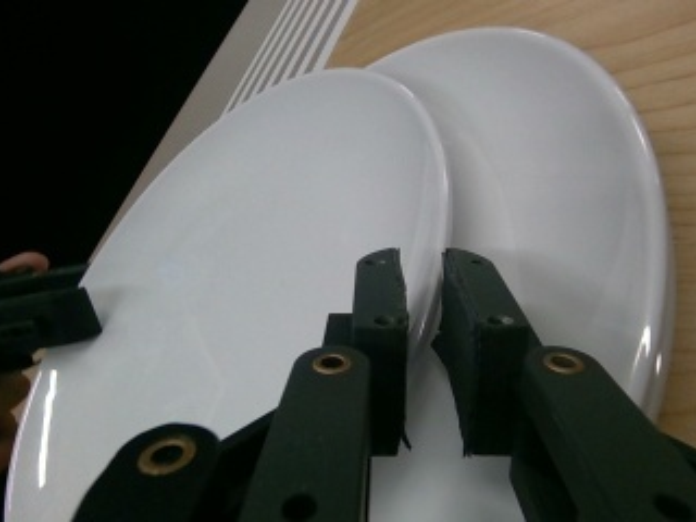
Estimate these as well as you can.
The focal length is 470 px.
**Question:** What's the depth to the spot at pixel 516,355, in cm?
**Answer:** 7.0 centimetres

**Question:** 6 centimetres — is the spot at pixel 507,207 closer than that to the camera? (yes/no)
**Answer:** No

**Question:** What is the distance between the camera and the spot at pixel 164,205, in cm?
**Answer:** 23.6 centimetres

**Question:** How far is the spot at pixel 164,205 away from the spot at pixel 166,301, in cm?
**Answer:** 4.7 centimetres

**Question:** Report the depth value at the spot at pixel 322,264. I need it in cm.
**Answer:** 17.3 centimetres

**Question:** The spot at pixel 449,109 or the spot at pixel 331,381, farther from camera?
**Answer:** The spot at pixel 449,109

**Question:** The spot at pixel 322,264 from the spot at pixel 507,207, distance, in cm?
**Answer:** 8.4 centimetres

